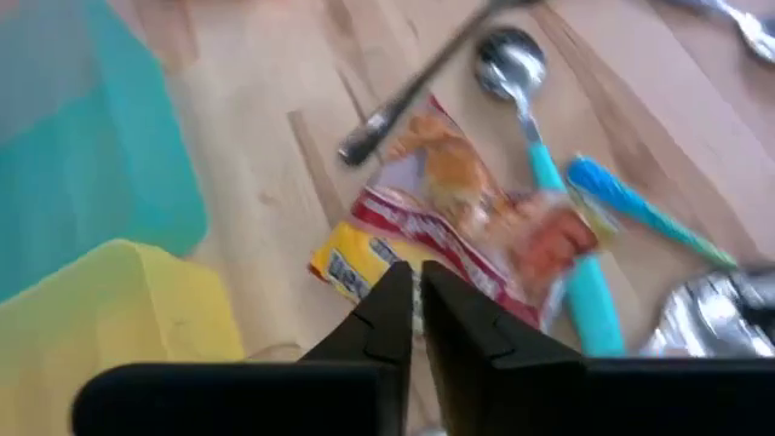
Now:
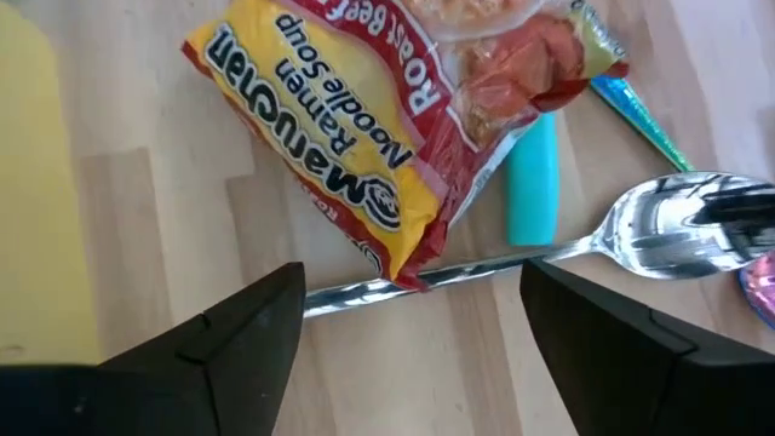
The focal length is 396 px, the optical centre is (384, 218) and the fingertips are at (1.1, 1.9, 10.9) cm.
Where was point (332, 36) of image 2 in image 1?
[410, 245]
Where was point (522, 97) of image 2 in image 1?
[558, 263]
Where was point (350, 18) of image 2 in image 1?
[420, 230]
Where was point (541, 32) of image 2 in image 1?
[557, 225]
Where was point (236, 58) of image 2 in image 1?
[348, 274]
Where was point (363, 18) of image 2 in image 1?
[429, 231]
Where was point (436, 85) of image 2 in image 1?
[492, 277]
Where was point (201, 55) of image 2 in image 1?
[323, 272]
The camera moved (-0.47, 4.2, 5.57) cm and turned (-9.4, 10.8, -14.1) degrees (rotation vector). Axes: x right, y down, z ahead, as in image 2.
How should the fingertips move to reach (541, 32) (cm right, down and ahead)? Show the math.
In image 1: (557, 225)
Lens distortion: small
With the camera's turn undone = (557, 225) rotated by (9.4, -10.8, 14.1) degrees = (476, 193)
Disparity in y = 193 - 32 = 161 px
Pixels from centre = 193 - 218 = -25 px
Depth = (focal length * move down - pixels from centre * move ahead) / disparity = (396 * 4.2 - (-25) * 5.57) / 161 = (1663.2 - (-139.25)) / 161 = 1802.45 / 161 = 11.2 cm
Right of the camera: about 4.5 cm
Down from the camera: about -5.4 cm
Offset = (right, down, depth) - fingertips = (4.5, -5.4, 11.2) - (1.1, 1.9, 10.9) = (3.4, -7.3, 0.3) cm
Between the fingers? no
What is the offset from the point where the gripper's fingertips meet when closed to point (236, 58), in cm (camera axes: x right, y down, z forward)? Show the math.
In image 1: (348, 274)
Lens distortion: small
With the camera's turn undone = (348, 274) rotated by (9.4, -10.8, 14.1) degrees = (267, 190)
Disparity in y = 190 - 58 = 132 px
Pixels from centre = 190 - 218 = -28 px
Depth = (focal length * move down - pixels from centre * move ahead) / disparity = (396 * 4.2 - (-28) * 5.57) / 132 = (1663.2 - (-155.96)) / 132 = 1819.16 / 132 = 13.8 cm
Right of the camera = (x - centre x) * depth / focal length = (236 - 384) * 13.8 / 396 = -5.2 cm
Down from the camera = (y - centre y) * depth / focal length = (58 - 218) * 13.8 / 396 = -5.6 cm
Offset = (right, down, depth) - fingertips = (-5.2, -5.6, 13.8) - (1.1, 1.9, 10.9) = (-6.3, -7.5, 2.9) cm
Between the fingers? no
